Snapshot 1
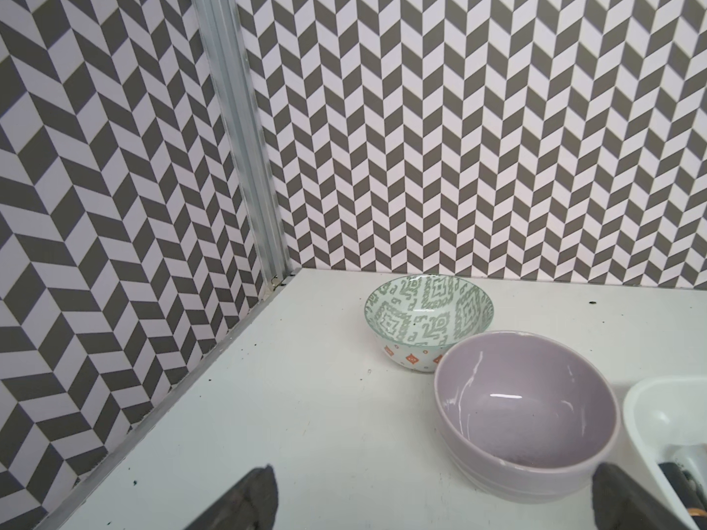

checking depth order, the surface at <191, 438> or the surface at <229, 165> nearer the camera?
The surface at <191, 438> is closer.
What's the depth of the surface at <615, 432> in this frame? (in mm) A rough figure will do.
I'd estimate 168 millimeters.
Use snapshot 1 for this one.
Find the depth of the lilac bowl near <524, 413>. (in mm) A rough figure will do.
242 millimeters from the camera.
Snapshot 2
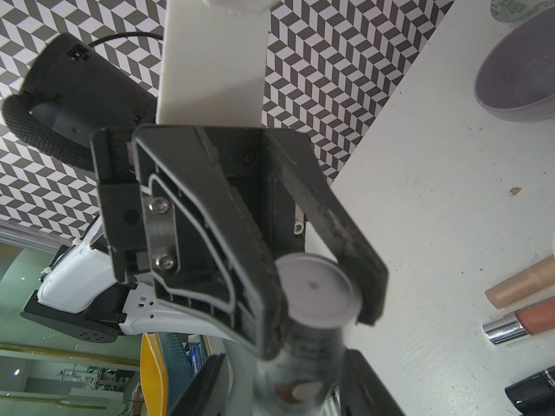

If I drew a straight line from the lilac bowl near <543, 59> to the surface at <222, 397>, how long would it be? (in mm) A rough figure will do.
The distance is about 454 millimeters.
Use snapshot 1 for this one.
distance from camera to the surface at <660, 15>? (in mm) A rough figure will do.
313 millimeters, roughly.
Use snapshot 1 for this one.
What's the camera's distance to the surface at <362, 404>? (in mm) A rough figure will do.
294 millimeters, roughly.
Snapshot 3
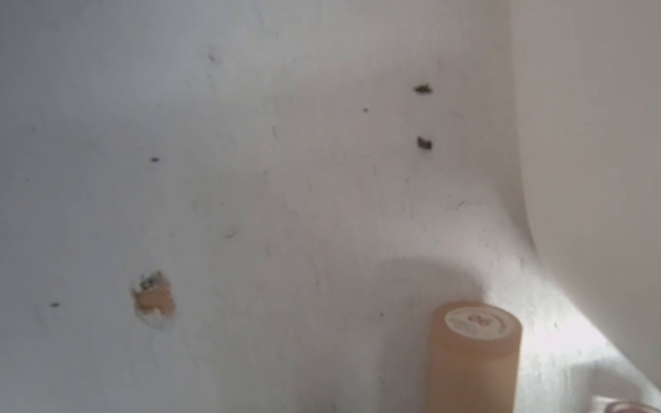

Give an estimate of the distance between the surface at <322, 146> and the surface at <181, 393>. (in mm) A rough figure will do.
Approximately 68 millimeters.
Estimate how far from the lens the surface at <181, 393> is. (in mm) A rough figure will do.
Its depth is about 99 millimeters.
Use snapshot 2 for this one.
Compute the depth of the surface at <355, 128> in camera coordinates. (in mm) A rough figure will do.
The camera is 623 millimeters from the surface at <355, 128>.
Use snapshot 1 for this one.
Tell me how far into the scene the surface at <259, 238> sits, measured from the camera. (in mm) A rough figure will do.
The surface at <259, 238> sits about 528 millimeters away.
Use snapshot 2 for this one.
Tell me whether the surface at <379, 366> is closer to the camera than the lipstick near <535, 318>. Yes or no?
No
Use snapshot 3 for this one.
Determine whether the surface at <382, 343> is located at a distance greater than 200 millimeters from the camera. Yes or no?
No
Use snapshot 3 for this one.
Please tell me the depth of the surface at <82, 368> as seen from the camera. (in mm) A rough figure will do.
100 millimeters from the camera.
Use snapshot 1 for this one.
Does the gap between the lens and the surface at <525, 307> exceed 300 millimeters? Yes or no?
Yes
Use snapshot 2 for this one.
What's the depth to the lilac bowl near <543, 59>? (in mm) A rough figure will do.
The lilac bowl near <543, 59> sits about 320 millimeters away.
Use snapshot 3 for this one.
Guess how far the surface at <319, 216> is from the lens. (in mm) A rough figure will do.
Close to 89 millimeters.
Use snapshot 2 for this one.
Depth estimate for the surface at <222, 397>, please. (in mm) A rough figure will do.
That's 88 millimeters.
